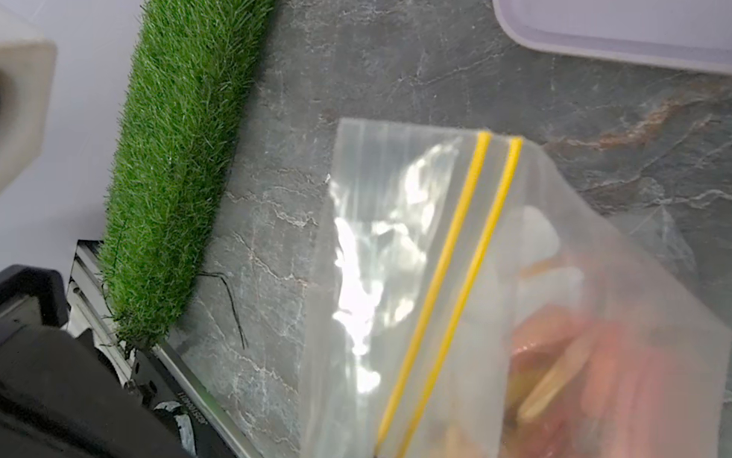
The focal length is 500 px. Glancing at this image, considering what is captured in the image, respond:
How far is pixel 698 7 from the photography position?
0.198 meters

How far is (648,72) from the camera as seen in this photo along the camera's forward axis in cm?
21.3

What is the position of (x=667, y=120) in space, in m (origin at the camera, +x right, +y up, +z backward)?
(0.124, 0.042, -0.207)

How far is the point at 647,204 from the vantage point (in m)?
0.211

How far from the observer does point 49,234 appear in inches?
22.96

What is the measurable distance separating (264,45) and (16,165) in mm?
336

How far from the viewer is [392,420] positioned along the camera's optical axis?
93 millimetres

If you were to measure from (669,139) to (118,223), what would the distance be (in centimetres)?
42.0

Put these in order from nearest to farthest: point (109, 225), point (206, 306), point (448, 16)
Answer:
point (448, 16), point (206, 306), point (109, 225)

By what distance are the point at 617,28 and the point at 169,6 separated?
35.2 cm

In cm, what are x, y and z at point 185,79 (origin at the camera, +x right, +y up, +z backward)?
(-14.2, 11.0, -38.8)

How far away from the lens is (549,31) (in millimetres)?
236

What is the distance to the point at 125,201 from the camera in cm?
43.8

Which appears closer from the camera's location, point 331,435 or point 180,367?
point 331,435

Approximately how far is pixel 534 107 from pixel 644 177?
0.194 ft

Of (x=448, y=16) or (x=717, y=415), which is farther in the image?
(x=448, y=16)

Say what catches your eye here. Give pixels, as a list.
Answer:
- ziploc bag [531,317]

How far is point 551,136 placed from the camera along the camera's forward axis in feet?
0.782
